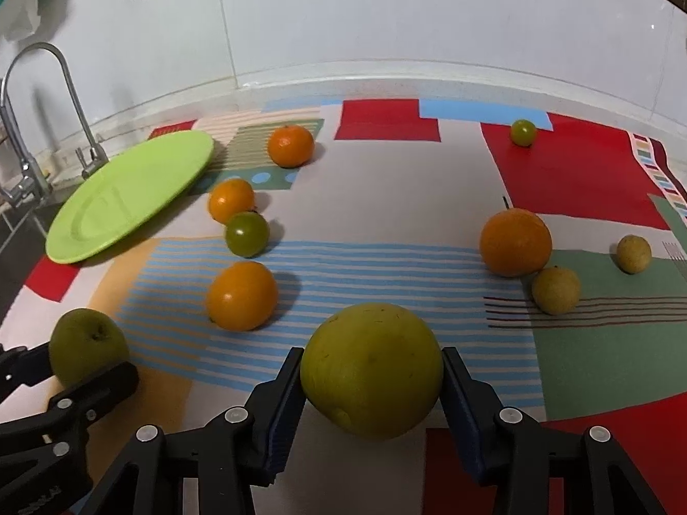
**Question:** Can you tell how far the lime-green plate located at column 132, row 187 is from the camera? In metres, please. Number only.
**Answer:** 0.262

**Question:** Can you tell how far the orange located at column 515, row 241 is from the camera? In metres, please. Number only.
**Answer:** 0.147

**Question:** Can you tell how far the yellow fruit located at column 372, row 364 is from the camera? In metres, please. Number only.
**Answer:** 0.087

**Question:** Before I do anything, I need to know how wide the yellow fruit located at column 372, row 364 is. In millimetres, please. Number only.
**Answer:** 44

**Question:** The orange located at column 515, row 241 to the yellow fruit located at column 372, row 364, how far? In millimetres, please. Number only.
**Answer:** 102

